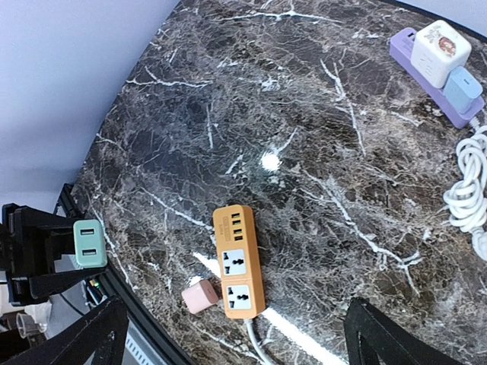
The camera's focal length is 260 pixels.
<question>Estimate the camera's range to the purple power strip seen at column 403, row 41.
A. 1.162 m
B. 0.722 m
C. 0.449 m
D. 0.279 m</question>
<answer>D</answer>
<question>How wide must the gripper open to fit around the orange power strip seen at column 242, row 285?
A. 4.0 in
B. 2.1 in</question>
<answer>B</answer>
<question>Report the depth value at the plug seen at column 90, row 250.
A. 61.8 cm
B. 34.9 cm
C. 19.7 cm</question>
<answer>C</answer>
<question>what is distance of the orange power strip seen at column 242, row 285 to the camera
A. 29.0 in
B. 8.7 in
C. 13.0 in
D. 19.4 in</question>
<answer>C</answer>
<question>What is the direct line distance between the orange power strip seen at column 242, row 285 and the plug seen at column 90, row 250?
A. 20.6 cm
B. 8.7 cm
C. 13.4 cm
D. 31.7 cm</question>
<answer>A</answer>
